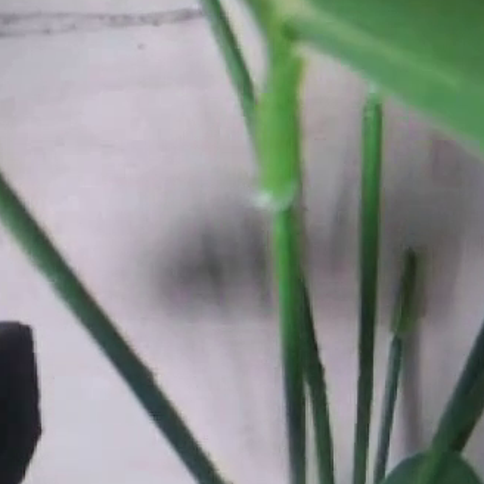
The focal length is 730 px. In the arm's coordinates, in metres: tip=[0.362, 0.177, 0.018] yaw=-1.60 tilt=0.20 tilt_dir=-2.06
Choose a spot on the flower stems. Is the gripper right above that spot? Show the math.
Flower stems: pixel (287, 226)
Spot straight below the gripper: (300, 258)
Error right in the image ≈ -0.003 m
Error up in the image ≈ 0.007 m
Image right, in the arm's axes = (cos(yaw), sin(yaw)) = (cos(-1.60), sin(-1.60)) = (-0.029, -1.000)
Image up, in the arm's axes = (-sin(yaw), cos(yaw)) = (1.000, -0.029)
Move = error right × image right + error up × image up = -0.003 × (-0.029, -1.000) + 0.007 × (1.000, -0.029) = (0.007, 0.003) m
Goal = tip + move = (0.362, 0.177) + (0.007, 0.003) = (0.369, 0.180) m
Distance to move = √(0.007² + 0.003²) = 0.008 m
Lined up (within 0.02 m)? 0.008 < 0.02, so yes
